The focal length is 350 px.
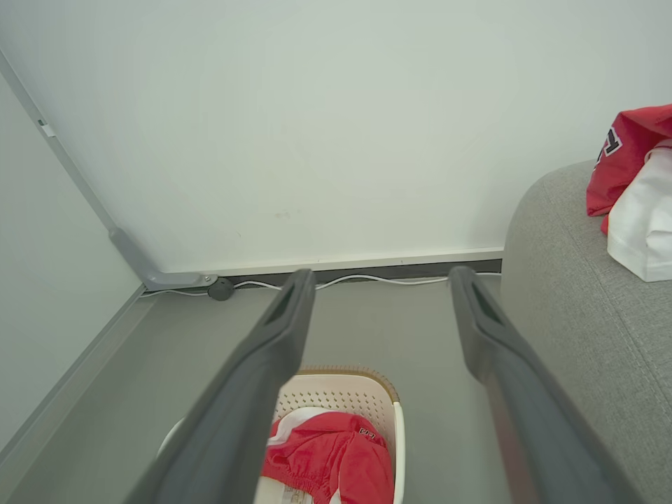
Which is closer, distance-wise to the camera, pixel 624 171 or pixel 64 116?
pixel 624 171

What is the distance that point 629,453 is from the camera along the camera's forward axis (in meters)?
0.195

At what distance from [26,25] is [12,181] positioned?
26.3 cm

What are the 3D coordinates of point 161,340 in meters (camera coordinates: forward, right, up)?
(0.798, -0.383, -0.196)

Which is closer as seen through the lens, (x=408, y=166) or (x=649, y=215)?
(x=649, y=215)

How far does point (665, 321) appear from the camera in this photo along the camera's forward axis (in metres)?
0.212

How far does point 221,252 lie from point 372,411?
0.527 m

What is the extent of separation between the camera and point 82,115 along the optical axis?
26.64 inches

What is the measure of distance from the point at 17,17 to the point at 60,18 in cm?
8.3

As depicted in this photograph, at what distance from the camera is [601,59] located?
45.8 cm

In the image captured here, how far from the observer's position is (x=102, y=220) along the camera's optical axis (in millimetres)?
791

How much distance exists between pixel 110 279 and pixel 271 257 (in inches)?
13.69

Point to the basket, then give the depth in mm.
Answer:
(342,391), 476 mm

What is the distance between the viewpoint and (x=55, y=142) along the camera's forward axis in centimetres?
70.6

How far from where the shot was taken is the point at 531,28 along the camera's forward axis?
0.459 metres

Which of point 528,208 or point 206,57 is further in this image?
point 206,57

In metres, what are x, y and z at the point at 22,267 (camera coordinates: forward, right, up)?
(0.634, -0.543, -0.026)

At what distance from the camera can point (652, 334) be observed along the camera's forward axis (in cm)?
21.3
